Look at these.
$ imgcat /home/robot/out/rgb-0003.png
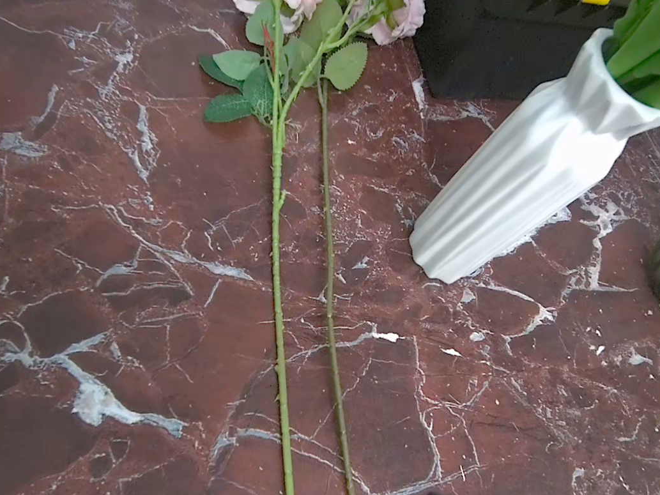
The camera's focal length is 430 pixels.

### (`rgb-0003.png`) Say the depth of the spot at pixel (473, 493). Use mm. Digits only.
294

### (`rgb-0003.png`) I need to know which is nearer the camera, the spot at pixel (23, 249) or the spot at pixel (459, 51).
spot at pixel (23, 249)

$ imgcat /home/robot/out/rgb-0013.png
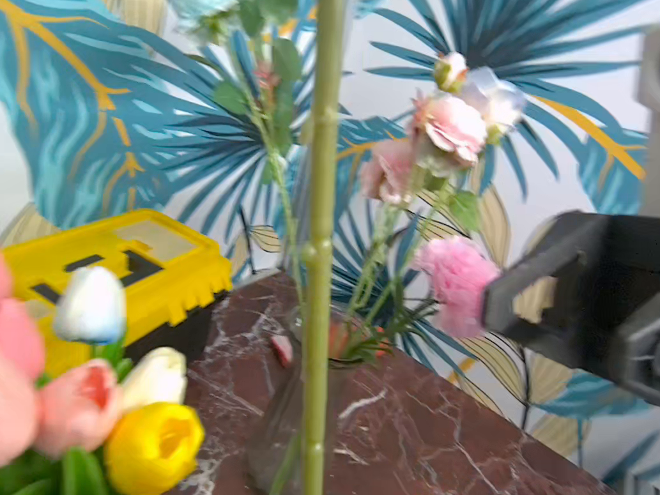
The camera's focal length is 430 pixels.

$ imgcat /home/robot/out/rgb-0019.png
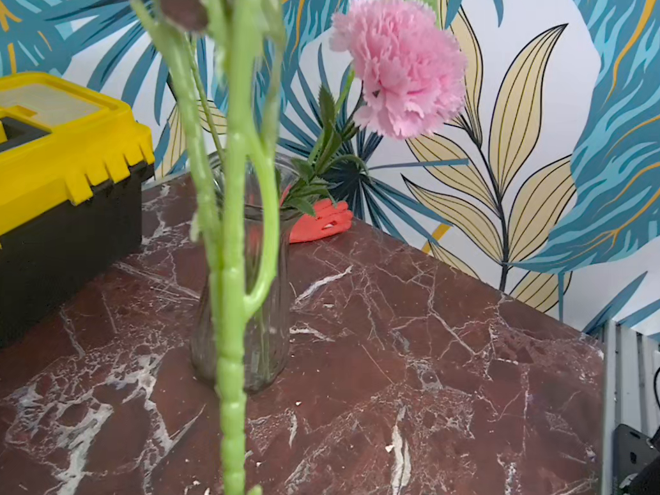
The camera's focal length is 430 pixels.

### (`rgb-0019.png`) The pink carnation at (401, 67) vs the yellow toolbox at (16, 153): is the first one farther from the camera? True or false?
false

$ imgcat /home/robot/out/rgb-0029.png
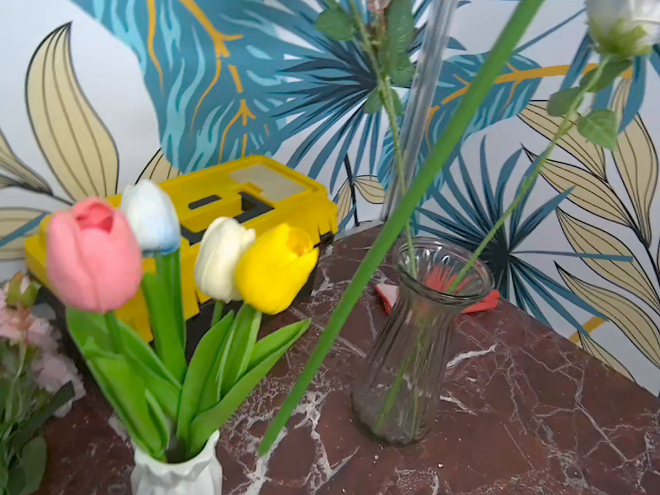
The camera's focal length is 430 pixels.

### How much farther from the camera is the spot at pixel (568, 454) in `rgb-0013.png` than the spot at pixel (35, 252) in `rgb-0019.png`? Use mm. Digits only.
368

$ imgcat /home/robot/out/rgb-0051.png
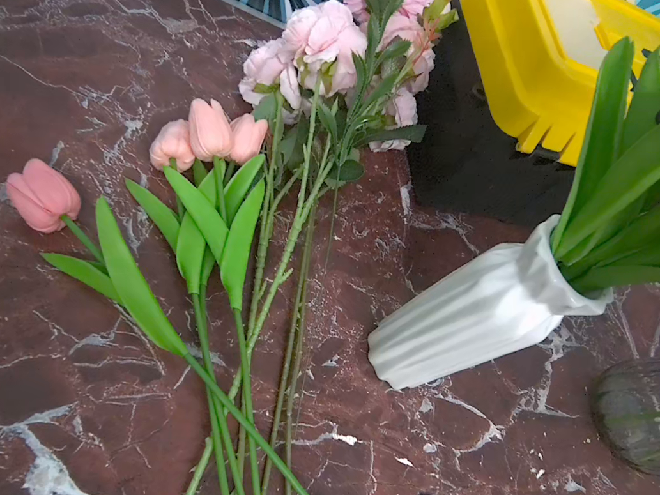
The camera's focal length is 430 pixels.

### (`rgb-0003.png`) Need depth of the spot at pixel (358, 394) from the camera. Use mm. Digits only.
299

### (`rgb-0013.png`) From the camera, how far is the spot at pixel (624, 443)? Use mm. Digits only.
714

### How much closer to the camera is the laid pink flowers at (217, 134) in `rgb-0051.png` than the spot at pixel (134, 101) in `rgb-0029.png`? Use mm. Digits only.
188

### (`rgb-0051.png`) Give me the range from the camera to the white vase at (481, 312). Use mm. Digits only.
256

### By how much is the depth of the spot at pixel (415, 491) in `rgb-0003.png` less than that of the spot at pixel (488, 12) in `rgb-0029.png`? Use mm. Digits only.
499

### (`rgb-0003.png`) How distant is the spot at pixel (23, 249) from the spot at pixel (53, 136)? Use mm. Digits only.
87

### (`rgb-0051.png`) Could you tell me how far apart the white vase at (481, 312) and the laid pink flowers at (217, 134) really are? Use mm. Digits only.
231

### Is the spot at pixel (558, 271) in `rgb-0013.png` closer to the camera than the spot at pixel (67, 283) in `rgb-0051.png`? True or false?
true

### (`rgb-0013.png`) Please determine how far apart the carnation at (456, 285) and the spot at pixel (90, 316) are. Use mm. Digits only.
228

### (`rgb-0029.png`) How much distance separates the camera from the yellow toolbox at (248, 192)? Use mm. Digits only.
570

